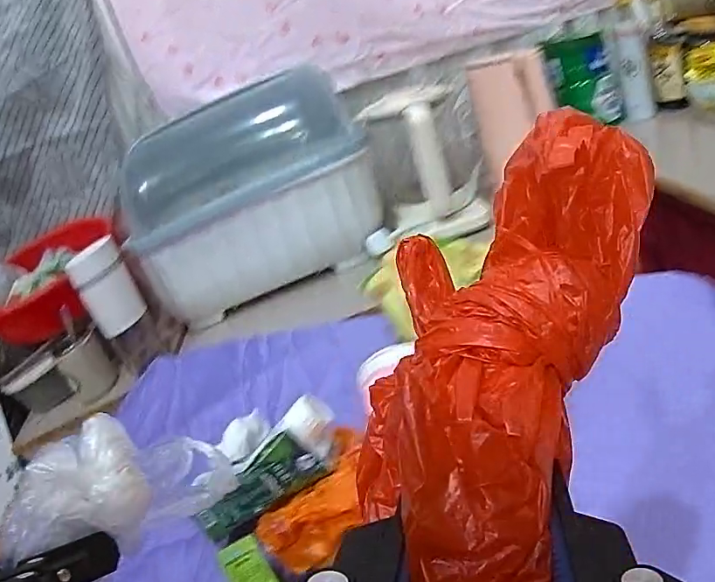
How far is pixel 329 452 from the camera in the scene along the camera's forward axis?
0.365 m

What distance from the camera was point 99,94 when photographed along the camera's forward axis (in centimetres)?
87.6

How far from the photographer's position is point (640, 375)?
38.0 centimetres

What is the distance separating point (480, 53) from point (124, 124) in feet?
2.207

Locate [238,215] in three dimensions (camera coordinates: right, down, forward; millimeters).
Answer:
(-175, -109, 772)

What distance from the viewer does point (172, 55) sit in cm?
86.6

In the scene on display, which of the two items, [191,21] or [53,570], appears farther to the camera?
[191,21]

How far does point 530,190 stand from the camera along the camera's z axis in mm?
146

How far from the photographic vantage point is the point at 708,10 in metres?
0.882

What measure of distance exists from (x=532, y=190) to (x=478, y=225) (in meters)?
0.671

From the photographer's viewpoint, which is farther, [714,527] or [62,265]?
[62,265]

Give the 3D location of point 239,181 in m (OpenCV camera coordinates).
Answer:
(-0.183, -0.164, 0.798)

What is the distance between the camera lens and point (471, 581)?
0.300 feet

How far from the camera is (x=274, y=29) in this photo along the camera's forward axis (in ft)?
2.887

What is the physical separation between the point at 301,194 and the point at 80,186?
0.500 m

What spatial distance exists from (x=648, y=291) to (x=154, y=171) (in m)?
0.721

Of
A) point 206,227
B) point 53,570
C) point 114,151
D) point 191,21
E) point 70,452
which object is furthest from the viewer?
point 114,151
